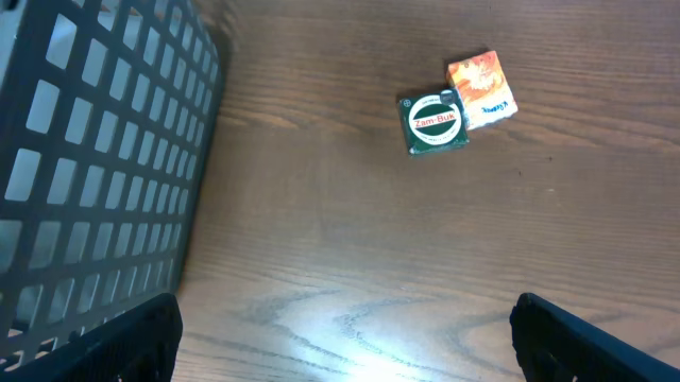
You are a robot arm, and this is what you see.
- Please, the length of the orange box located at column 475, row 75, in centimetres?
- 7.3 centimetres.
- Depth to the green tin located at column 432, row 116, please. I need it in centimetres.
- 37.5 centimetres.
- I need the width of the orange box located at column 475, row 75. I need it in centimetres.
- 5.0 centimetres.
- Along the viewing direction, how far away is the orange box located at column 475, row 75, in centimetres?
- 37.4 centimetres.
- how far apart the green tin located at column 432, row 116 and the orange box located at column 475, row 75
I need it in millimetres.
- 64 millimetres.
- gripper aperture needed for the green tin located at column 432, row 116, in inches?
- 2.6 inches.
